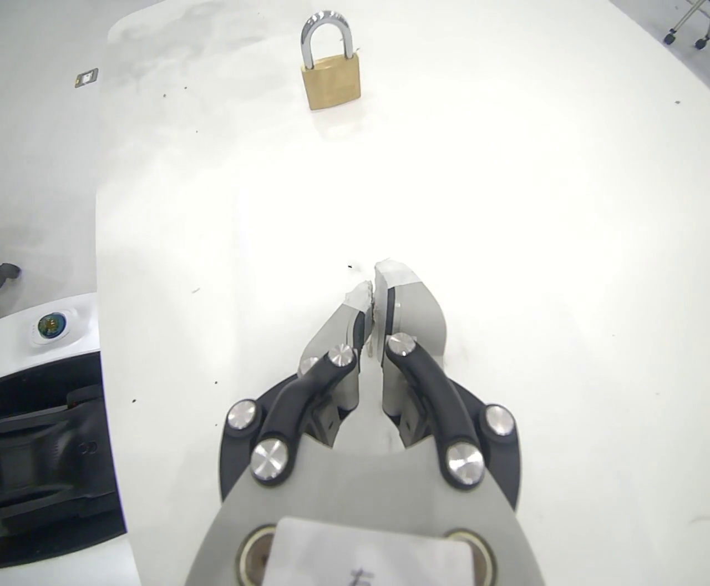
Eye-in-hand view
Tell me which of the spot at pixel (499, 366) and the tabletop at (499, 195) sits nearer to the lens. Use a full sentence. Looking at the spot at pixel (499, 366) and the tabletop at (499, 195), the camera sits closer to the spot at pixel (499, 366).
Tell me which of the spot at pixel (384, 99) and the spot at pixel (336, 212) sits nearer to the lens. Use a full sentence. Looking at the spot at pixel (384, 99) and the spot at pixel (336, 212), the camera sits closer to the spot at pixel (336, 212).
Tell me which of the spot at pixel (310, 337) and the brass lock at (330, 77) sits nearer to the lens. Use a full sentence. Looking at the spot at pixel (310, 337) and the brass lock at (330, 77), the camera sits closer to the spot at pixel (310, 337).
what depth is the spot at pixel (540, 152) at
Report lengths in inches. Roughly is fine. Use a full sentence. Relative to the camera, the spot at pixel (540, 152) sits at a depth of 8 inches.
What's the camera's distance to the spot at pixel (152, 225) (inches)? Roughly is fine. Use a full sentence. The spot at pixel (152, 225) is at a depth of 7 inches.
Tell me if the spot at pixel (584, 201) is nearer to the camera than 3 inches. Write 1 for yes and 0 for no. 0
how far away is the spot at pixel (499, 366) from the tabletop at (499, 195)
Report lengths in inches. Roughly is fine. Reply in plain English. Straight-line distance, the tabletop at (499, 195) to the spot at pixel (499, 366): 5 inches.
